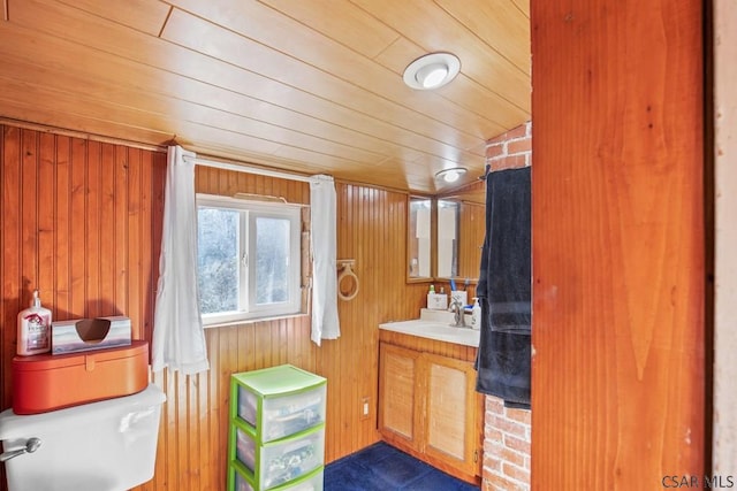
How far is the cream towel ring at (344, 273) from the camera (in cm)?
246.7
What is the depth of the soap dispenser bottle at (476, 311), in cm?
250.2
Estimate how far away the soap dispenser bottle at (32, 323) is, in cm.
138.7
